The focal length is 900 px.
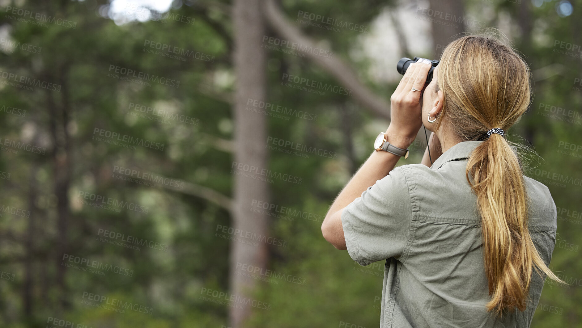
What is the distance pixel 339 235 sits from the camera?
2.46 m

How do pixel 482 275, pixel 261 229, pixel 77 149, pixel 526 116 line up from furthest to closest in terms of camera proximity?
pixel 77 149, pixel 261 229, pixel 526 116, pixel 482 275

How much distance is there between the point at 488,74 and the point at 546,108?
409 inches

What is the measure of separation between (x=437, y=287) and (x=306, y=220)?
11.7 metres

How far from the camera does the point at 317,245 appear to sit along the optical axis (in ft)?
41.4

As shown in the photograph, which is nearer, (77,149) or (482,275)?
(482,275)

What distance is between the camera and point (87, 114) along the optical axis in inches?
757

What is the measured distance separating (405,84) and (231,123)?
1741 centimetres

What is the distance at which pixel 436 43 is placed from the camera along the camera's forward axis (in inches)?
343

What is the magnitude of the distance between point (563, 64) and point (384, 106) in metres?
3.93

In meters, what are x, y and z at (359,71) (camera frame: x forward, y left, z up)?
(21.78, -1.66, 2.24)

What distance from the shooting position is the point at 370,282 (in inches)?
448

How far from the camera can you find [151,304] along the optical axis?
20562 mm

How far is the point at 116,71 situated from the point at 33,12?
6.34ft

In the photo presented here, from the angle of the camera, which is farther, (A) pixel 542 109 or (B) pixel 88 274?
(B) pixel 88 274

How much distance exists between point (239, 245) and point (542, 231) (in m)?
12.6

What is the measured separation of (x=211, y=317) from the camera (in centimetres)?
1619

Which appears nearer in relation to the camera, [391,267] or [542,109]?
[391,267]

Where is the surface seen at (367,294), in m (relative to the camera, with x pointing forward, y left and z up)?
(11.31, -0.96, -1.64)

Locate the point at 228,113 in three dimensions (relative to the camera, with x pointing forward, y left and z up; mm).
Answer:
(18859, 1314, 1058)

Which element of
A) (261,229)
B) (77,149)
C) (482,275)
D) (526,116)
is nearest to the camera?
(482,275)

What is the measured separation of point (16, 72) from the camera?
17609 millimetres

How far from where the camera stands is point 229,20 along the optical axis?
64.1ft
